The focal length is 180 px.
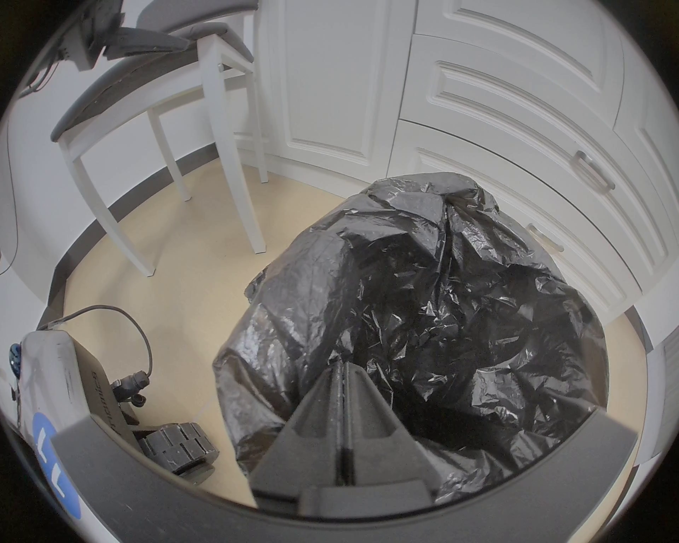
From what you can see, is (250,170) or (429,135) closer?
(429,135)

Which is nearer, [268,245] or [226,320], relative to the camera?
[226,320]

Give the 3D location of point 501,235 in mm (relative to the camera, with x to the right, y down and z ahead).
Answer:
(123, -27, 109)

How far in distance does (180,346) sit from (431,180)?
459 millimetres

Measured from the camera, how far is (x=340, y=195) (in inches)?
21.99

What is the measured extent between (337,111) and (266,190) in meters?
0.354

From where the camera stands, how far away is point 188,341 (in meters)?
0.279

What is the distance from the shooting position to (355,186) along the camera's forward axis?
19.66 inches

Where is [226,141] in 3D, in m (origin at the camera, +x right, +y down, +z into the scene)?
(-0.171, -0.197, 0.213)

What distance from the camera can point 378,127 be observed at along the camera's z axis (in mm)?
341

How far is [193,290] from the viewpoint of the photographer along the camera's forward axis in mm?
345

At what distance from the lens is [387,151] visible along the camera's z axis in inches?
14.64

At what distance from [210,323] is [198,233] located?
12.07 inches

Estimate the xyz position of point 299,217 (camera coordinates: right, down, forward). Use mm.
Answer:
(-112, -152, 495)

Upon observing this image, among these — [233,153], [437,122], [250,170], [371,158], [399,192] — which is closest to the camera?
[399,192]

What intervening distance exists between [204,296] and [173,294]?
0.094m

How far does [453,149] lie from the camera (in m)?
0.286

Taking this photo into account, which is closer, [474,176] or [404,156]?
[474,176]

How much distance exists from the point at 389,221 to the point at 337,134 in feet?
1.486

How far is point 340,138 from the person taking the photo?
0.413 metres

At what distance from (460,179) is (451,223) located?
0.037m

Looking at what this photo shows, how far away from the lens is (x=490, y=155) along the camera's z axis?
24.8cm

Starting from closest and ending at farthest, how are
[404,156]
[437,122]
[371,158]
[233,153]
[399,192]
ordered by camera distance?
[399,192], [233,153], [437,122], [404,156], [371,158]
